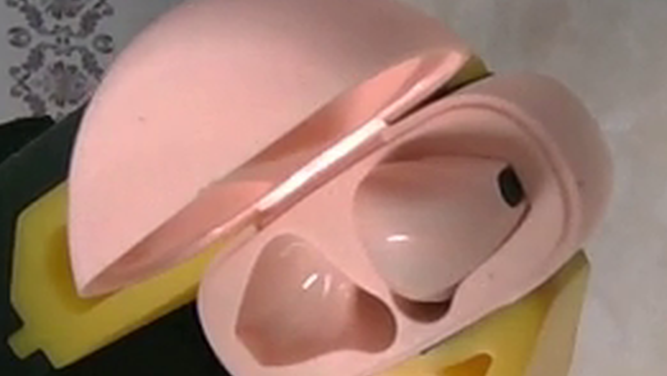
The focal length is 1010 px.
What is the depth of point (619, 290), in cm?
36.0
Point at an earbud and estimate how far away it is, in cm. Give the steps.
Pixel: (438, 213)
Endpoints: (361, 228), (514, 228)
Size in the image = 514 - 361 = 153 px
Physical size: about 1.5 cm
Distance = focal length * physical size / size in the image = 1010 * 1.5 / 153 = 9.9 cm
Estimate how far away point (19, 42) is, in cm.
67.7
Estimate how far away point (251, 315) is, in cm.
11.3
